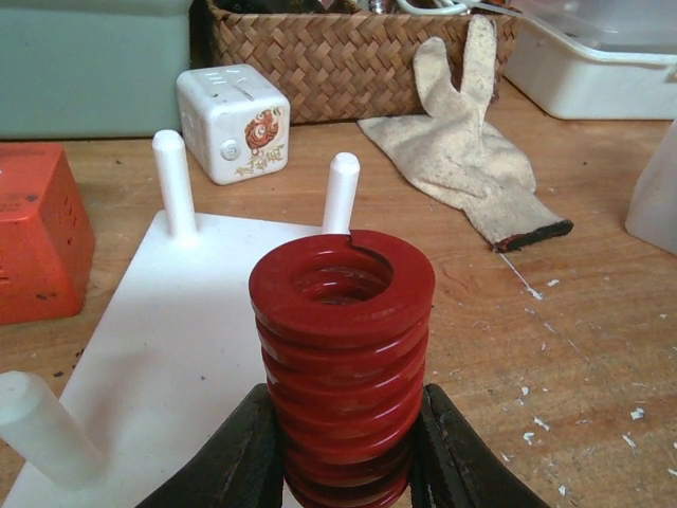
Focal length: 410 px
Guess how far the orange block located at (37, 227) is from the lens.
~160 mm
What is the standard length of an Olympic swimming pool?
50 metres
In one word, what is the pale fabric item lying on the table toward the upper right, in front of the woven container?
Glove
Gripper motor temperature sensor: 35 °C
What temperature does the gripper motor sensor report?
The gripper motor sensor reports a temperature of 35 °C.
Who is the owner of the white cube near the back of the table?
The photo cannot tell.
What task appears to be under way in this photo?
The gripper is holding a red coil spring near a white board with upright pegs, apparently to place it on one of them.
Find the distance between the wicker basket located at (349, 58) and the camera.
~316 mm
